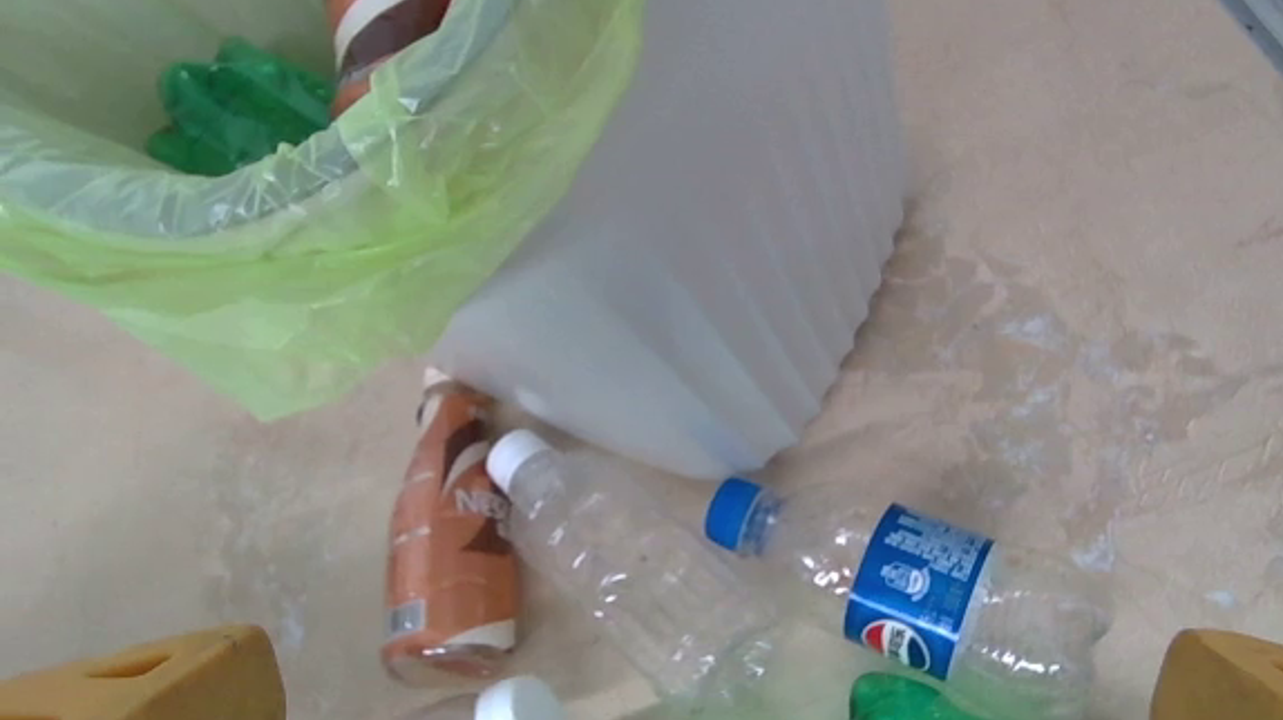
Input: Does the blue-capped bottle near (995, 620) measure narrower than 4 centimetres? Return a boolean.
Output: False
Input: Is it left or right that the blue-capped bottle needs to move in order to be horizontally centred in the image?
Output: Left
